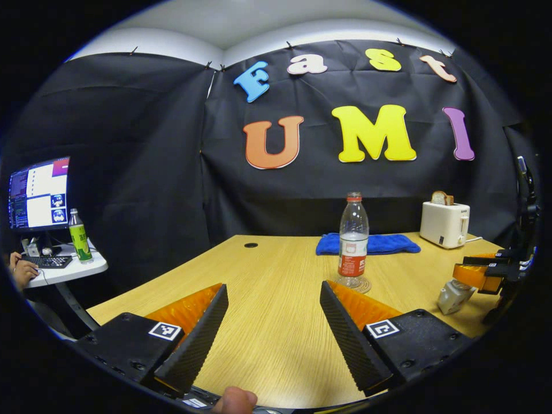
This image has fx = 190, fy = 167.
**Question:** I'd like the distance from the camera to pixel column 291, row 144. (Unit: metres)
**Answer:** 0.778 m.

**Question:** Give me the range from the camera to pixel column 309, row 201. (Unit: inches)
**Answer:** 29.7 in.

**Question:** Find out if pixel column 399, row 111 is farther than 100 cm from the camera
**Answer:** No.

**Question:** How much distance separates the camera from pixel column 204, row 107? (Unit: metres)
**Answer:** 0.888 m.

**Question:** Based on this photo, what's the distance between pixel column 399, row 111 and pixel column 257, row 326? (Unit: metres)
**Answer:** 0.983 m.

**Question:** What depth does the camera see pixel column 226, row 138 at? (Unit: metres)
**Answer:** 0.867 m.

